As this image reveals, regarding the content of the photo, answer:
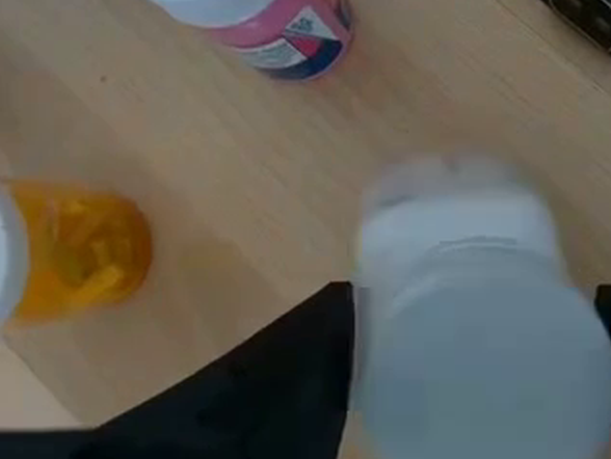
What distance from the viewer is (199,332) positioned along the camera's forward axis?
0.713 ft

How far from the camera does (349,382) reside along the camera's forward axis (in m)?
0.10

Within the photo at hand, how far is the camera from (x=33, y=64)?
0.24 meters

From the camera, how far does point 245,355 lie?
7.9 centimetres

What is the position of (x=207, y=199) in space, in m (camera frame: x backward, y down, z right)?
(-0.217, -0.010, -0.031)

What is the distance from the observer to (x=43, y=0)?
23.4 cm

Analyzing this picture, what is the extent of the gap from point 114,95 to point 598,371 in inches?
7.54

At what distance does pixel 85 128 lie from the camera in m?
0.23

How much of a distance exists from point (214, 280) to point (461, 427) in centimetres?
14.3

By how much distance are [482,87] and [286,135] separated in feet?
0.21

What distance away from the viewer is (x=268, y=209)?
0.690ft

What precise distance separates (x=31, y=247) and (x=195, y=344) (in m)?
0.07

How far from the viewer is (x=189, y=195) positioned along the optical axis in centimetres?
21.9

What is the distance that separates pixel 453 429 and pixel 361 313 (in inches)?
0.89

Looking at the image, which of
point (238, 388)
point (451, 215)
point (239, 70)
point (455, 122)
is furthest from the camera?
point (239, 70)

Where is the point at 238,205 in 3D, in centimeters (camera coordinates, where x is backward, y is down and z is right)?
(-21.3, -0.8, -2.1)

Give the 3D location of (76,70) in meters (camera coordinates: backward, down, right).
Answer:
(-0.231, -0.055, -0.077)

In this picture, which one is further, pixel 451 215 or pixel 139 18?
pixel 139 18

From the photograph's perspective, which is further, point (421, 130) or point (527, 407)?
point (421, 130)

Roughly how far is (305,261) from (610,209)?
9.7 centimetres

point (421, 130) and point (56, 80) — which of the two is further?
point (56, 80)

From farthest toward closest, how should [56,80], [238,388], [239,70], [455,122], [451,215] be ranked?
[56,80] → [239,70] → [455,122] → [451,215] → [238,388]

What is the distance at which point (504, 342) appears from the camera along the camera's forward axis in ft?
0.26
